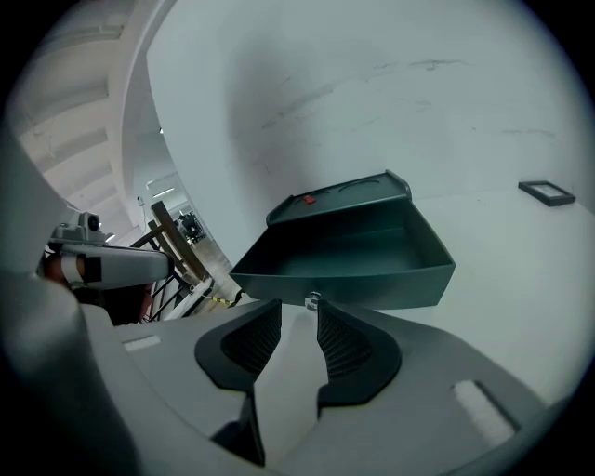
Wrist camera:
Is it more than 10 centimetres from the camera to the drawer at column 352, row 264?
Yes.
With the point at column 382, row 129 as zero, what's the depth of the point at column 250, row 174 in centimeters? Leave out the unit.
18.4
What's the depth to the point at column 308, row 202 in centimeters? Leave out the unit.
29.0
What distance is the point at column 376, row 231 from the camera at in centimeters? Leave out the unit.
21.5
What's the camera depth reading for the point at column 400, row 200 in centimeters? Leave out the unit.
16.2
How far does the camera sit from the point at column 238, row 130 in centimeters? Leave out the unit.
33.2
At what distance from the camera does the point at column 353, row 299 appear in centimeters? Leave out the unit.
11.9
